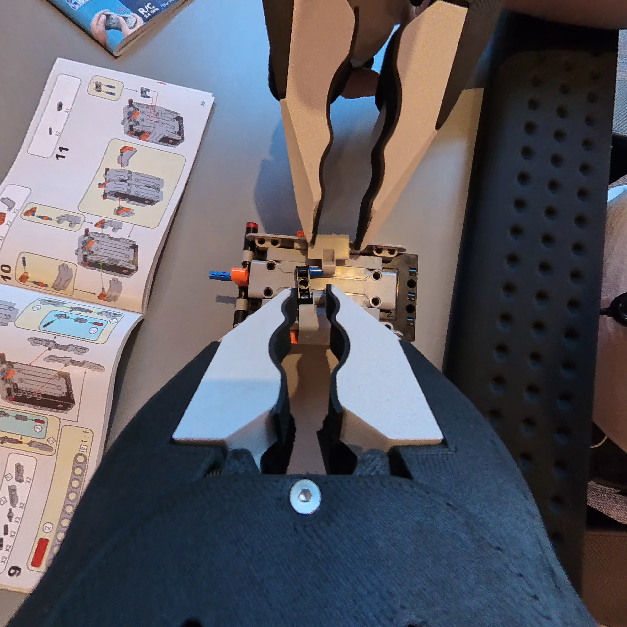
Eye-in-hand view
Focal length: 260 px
Is the grey connector block seen at (309, 324) more distant from the camera than 6cm? Answer yes or no.
Answer: Yes
Which is nearer in depth, the blue pin seen at (219, 275) or the bench seen at (217, 190)?
Answer: I'd say the blue pin.
Depth reading at the open instruction booklet seen at (112, 190)?
Answer: 19.5cm from the camera.
From the camera's point of view, is the black perforated panel seen at (549, 237) more than 40cm away? Answer yes or no.
Answer: No
In this picture, how far from the camera is pixel (456, 286)?
Answer: 20.1cm or so.
